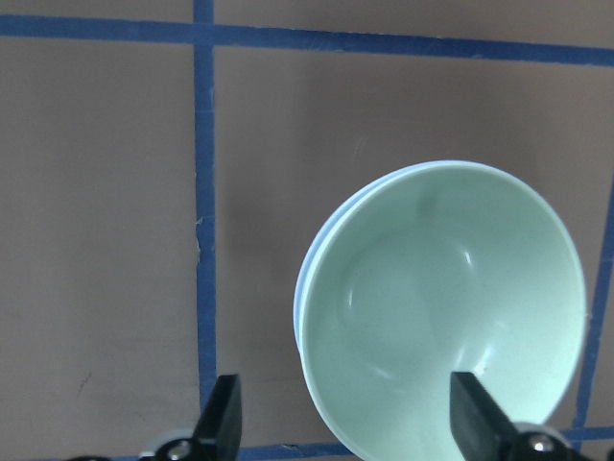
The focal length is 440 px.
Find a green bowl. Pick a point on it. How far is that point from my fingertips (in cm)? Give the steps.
Where the fingertips would meet: at (344, 392), depth: about 16.0 cm
Green bowl: at (446, 271), depth: about 24.7 cm
Ahead = object depth - fingertip depth = 24.7 - 16.0 = 8.7 cm
Right of the fingertips: about 6.4 cm
Down from the fingertips: about -3.6 cm
Straight-line distance = sqrt(ahead^2 + right^2 + down^2) = sqrt(8.7^2 + 6.4^2 + (-3.6)^2) = 11.4 cm
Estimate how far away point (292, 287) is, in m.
0.253
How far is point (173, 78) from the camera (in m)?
0.225
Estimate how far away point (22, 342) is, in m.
0.242
